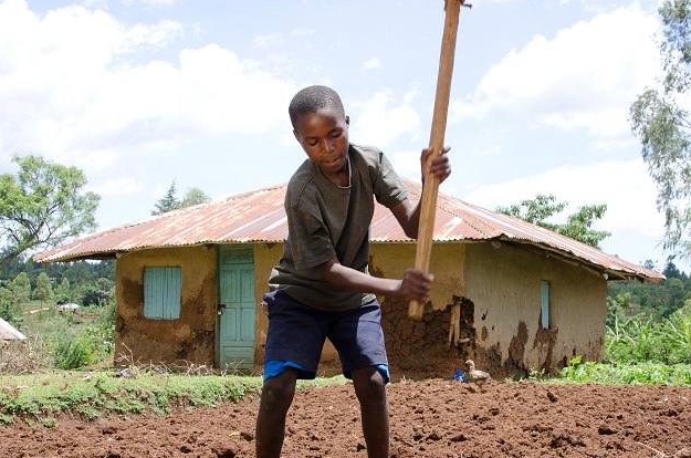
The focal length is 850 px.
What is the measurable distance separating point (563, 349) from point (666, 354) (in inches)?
124

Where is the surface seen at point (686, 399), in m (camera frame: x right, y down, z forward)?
(2.37, 1.19, 5.72)

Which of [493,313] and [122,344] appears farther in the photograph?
[122,344]

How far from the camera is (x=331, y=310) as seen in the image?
135 inches

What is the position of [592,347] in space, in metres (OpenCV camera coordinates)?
(4.63, 2.23, 15.66)

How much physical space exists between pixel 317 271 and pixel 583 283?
12.9 metres

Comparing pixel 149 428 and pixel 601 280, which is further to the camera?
pixel 601 280

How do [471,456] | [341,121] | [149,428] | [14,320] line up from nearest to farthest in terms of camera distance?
[341,121] → [471,456] → [149,428] → [14,320]

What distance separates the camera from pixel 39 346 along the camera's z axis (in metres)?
14.7

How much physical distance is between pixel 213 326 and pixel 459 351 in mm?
4381

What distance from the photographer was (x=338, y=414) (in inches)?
221

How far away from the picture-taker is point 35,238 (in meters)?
31.2

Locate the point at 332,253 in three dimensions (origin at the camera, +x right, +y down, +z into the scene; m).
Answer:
(-0.05, 0.09, 3.21)

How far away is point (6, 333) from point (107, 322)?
3.80 metres

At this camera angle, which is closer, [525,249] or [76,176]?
[525,249]

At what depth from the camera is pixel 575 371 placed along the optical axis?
1124 centimetres

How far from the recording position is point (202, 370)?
1260 centimetres

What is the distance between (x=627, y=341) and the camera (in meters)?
17.8

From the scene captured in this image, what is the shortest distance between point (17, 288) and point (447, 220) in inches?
1392

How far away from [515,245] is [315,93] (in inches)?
377

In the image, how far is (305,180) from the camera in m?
3.29

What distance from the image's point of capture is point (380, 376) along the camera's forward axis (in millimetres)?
3366

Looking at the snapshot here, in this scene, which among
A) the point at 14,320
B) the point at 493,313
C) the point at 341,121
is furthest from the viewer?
the point at 14,320
